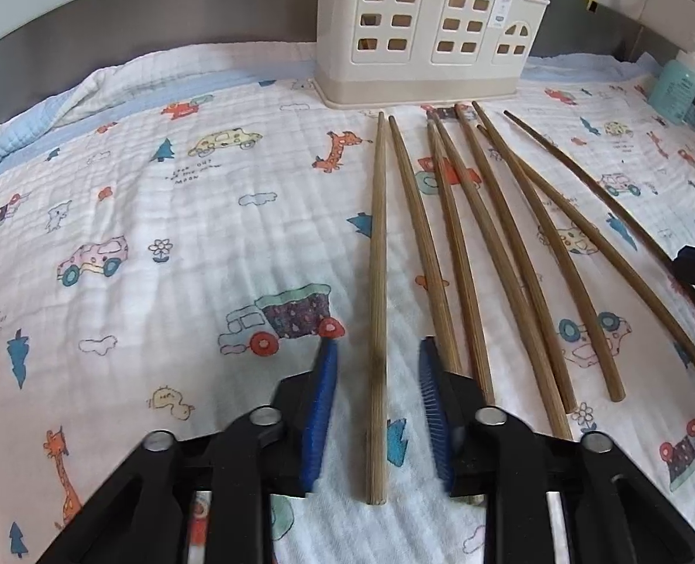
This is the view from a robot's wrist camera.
the spot at pixel (x=668, y=120)/the cream house-shaped utensil holder located at (x=422, y=13) farther from lens = The spot at pixel (x=668, y=120).
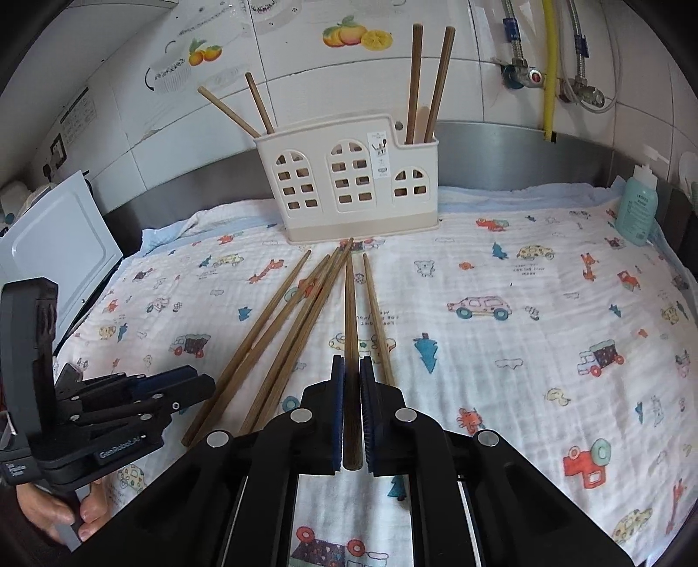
the spot at pixel (x=316, y=465)/the white muslin cloth located at (x=501, y=349) farther from lens = The white muslin cloth located at (x=501, y=349).
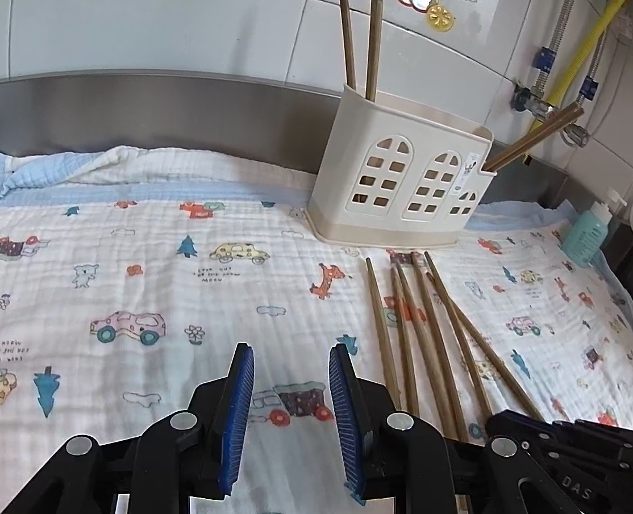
the teal bottle located at (x=586, y=234)/the spot at pixel (x=20, y=108) farther from lens = The teal bottle located at (x=586, y=234).
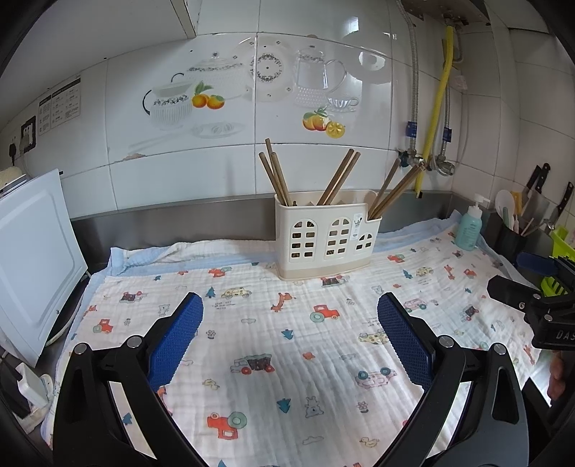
the spot at pixel (x=322, y=322)/the cream utensil holder located at (x=325, y=239) farther from lens = The cream utensil holder located at (x=325, y=239).
